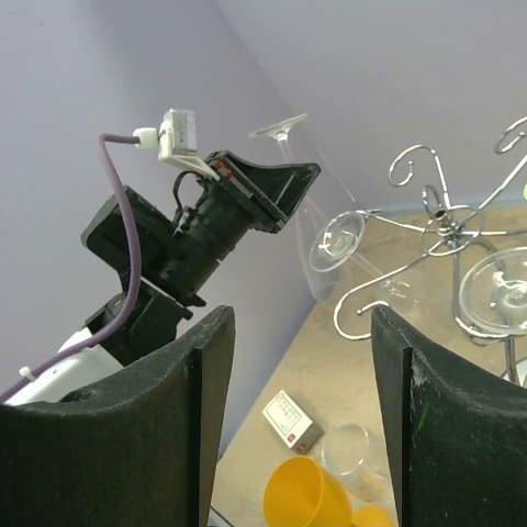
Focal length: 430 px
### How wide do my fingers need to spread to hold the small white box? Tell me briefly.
The small white box has a width of 5.5 centimetres.

